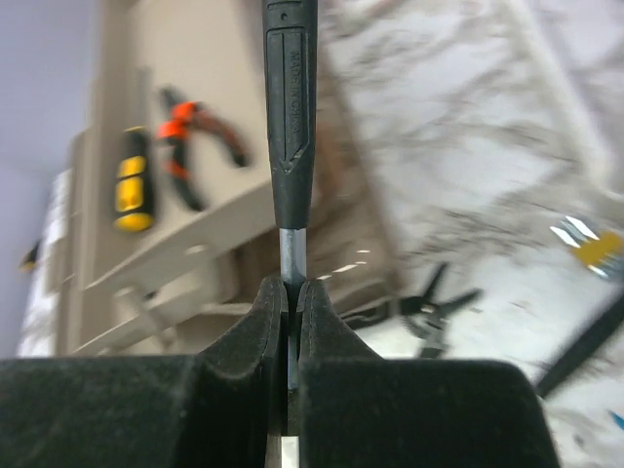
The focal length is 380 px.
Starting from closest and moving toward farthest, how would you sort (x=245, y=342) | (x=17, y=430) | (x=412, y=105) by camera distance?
(x=17, y=430)
(x=245, y=342)
(x=412, y=105)

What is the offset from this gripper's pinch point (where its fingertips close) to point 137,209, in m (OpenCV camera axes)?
(-0.130, -0.040, 0.145)

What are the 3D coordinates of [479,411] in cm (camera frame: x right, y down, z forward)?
(1.3, 1.4, 3.0)

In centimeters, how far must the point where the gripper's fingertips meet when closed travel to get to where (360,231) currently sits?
29.2

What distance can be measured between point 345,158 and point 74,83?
0.522 metres

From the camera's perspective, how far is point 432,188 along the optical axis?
0.406 meters

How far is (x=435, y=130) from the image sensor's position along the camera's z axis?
425mm

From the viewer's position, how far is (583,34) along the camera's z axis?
0.374 metres

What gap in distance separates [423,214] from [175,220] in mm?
247

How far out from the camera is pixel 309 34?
0.116 m

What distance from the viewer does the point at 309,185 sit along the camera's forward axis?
137mm

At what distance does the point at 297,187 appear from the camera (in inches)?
5.27

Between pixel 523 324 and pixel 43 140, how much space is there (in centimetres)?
92.1

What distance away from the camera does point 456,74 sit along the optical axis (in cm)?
43.3

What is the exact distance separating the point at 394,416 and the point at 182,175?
0.293 m

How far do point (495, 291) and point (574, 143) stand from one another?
0.492ft

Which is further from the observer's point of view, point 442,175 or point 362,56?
point 362,56

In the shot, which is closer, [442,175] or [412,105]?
[442,175]

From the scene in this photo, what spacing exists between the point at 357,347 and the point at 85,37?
27.49 inches

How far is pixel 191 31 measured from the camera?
36.8cm

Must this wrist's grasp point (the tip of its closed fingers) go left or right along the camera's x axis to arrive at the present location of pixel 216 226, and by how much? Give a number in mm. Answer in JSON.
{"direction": "left", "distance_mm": 54}

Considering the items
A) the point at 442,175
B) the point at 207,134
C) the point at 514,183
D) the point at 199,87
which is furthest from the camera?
the point at 442,175

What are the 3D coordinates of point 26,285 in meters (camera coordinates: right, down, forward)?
(-0.622, 0.106, 0.817)

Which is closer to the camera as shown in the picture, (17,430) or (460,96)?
(17,430)

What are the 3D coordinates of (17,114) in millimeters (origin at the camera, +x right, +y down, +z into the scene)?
(-563, -230, 715)

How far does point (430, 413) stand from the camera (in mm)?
30

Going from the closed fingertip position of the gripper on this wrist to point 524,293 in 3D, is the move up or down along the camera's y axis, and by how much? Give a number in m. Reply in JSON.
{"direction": "down", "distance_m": 0.031}
